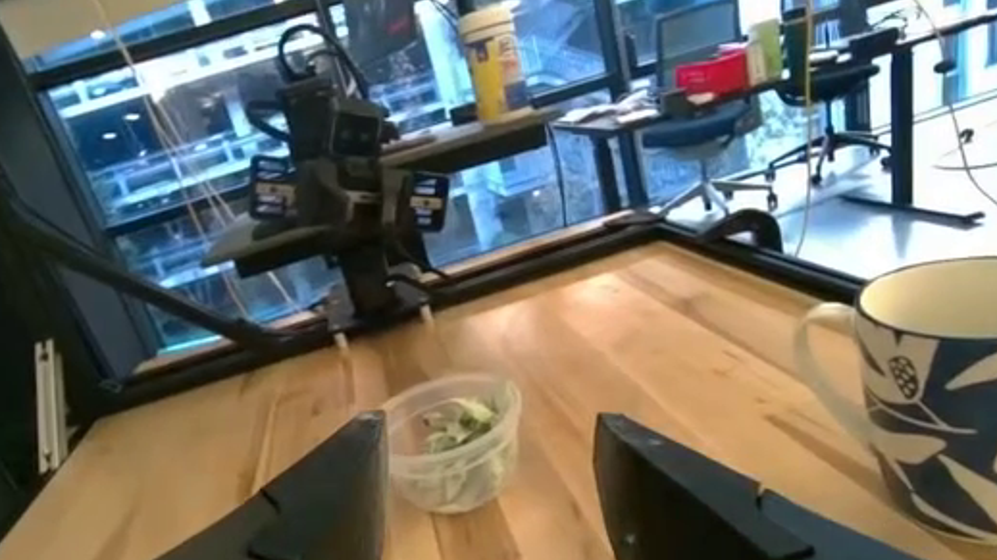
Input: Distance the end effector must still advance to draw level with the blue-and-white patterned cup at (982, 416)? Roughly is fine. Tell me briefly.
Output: Around 12 cm to go.
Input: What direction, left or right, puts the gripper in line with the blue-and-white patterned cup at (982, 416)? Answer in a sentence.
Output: The answer is right.
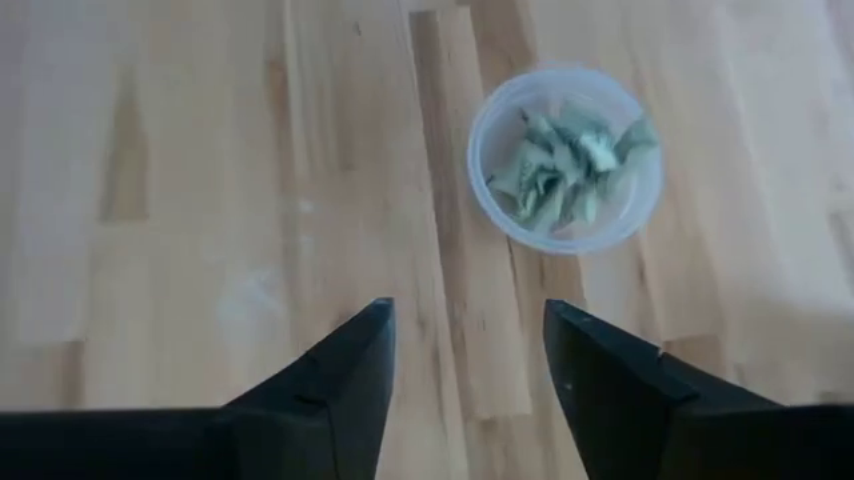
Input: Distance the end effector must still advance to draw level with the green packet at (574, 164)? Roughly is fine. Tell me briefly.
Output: Around 16 cm to go.
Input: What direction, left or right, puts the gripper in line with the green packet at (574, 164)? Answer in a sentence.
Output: The answer is right.
